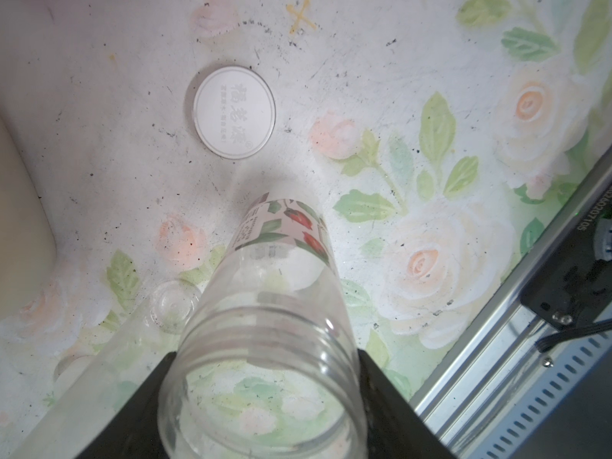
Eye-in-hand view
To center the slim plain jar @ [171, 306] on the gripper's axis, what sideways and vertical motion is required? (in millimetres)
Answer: 91 millimetres left, 88 millimetres down.
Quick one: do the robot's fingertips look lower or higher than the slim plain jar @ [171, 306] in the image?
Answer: Lower.
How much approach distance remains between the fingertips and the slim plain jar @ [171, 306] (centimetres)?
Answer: About 12.1 centimetres.
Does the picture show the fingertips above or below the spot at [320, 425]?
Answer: Above.
